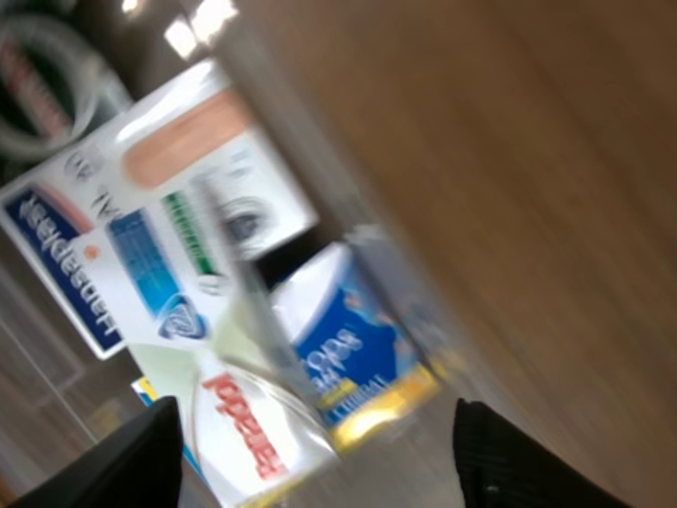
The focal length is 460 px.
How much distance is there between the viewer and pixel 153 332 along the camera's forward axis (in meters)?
0.164

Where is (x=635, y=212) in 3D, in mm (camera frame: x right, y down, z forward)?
(165, -23, 255)

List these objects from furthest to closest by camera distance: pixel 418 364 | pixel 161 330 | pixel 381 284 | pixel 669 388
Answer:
pixel 669 388
pixel 381 284
pixel 418 364
pixel 161 330

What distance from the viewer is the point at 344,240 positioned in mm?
236

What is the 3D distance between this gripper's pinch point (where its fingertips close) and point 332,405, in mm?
115

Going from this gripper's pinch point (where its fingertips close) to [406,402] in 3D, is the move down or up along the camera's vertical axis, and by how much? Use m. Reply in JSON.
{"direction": "down", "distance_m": 0.034}

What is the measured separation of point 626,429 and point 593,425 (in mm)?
21

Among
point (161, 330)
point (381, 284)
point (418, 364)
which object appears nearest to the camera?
point (161, 330)

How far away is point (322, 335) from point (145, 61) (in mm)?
157

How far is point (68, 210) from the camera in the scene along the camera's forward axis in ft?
0.599

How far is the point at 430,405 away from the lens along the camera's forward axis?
0.245 meters

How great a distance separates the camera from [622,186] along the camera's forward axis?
0.831ft

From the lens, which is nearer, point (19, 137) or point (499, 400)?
point (19, 137)

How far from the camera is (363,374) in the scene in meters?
0.206

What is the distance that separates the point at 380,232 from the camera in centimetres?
23.8

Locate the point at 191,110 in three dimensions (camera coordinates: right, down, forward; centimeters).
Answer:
(-6.0, -5.8, 18.5)

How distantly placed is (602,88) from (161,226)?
0.239 m

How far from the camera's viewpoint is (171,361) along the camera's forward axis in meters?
0.167

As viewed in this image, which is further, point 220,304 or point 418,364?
point 418,364

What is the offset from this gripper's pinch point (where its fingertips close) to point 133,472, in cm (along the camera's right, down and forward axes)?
(-2.9, -0.2, -2.7)

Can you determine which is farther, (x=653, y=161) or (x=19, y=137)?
(x=653, y=161)

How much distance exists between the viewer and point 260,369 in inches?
6.69

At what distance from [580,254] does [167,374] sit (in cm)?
21.8

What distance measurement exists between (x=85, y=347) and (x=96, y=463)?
0.183 metres

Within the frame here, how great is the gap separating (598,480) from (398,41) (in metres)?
0.264

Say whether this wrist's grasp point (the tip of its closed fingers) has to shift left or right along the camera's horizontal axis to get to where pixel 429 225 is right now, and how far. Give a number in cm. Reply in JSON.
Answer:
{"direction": "right", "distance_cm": 4.9}

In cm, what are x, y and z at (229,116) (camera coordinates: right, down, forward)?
(-4.5, -5.6, 18.6)
